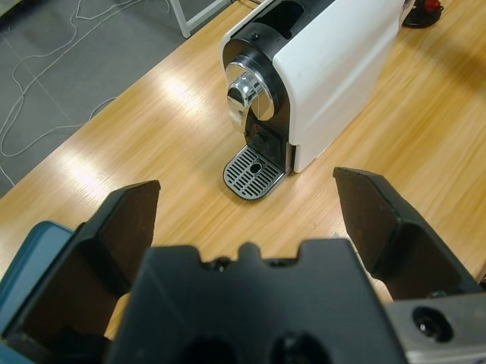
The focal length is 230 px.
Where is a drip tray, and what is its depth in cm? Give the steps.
Position in the image: (250, 174)
Edge pixels: (231, 160), (269, 190)
Apparent size = √((269 − 231)² + (190 − 160)²) = 48 px
Real size ≈ 8.1 cm
Depth = focal length × real size ÷ apparent size = 230 × 8.1 ÷ 48 = 38.8 cm
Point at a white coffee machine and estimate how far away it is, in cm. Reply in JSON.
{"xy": [302, 61], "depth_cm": 18.8}
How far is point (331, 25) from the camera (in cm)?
19.1
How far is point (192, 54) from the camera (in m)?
0.51
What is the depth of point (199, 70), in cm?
49.1
